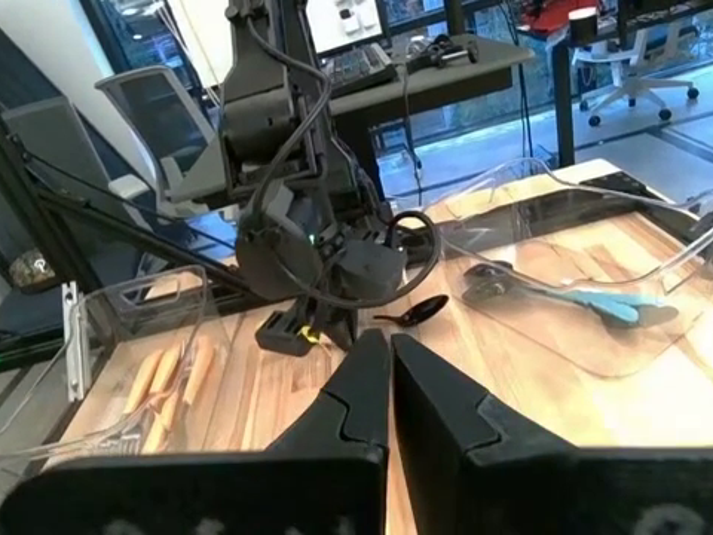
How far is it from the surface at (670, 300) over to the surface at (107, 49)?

Around 12.4 ft, point to point.

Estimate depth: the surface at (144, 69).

About 6.3 ft.

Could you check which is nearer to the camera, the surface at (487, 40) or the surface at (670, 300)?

The surface at (670, 300), it seems.

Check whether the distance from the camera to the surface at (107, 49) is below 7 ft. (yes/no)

No

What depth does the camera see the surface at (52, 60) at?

Around 9.8 ft.

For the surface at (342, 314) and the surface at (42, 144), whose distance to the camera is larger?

The surface at (42, 144) is deeper.

